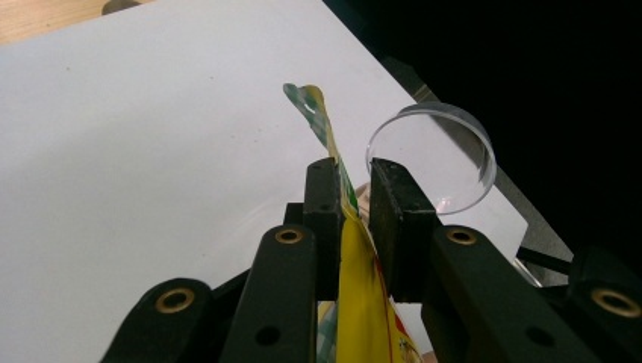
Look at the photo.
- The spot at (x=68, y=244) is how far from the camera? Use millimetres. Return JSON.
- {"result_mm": 234}
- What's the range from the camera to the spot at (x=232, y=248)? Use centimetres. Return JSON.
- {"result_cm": 28.1}
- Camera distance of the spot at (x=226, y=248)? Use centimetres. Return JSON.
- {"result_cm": 27.9}
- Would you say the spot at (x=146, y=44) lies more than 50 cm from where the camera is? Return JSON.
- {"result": false}
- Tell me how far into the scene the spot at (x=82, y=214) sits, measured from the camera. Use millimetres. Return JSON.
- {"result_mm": 245}
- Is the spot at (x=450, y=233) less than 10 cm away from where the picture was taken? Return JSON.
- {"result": true}
